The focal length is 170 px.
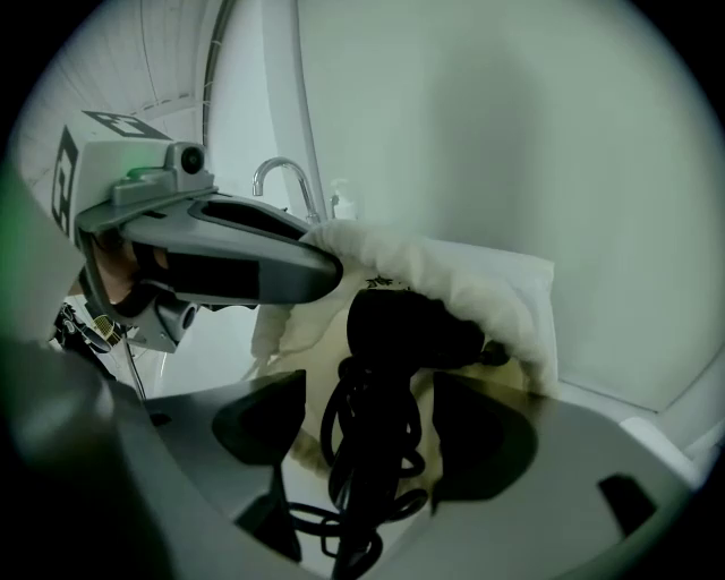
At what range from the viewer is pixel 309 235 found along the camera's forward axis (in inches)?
3.28

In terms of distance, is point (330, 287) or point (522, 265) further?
point (522, 265)

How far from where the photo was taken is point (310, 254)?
3.05 inches

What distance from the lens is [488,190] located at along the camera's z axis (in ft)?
1.008

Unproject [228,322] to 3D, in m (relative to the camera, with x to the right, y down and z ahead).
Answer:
(-0.487, 0.120, 0.510)

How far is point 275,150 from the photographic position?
1.669ft

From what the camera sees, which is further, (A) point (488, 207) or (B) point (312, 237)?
(A) point (488, 207)

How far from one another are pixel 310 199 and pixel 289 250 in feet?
1.374

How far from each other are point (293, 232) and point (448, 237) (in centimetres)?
44.4

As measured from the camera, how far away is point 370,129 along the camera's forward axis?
0.412 meters

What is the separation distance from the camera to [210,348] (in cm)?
40.8

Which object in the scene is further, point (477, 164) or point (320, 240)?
point (477, 164)

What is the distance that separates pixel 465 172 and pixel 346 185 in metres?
0.279

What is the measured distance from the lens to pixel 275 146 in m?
0.502

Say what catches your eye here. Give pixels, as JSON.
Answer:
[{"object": "black hair dryer", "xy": [398, 323]}]

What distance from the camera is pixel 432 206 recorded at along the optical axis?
1.392 ft

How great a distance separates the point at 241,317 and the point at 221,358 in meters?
0.158

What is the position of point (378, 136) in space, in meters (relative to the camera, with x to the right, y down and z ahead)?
(0.041, -0.454, 0.411)
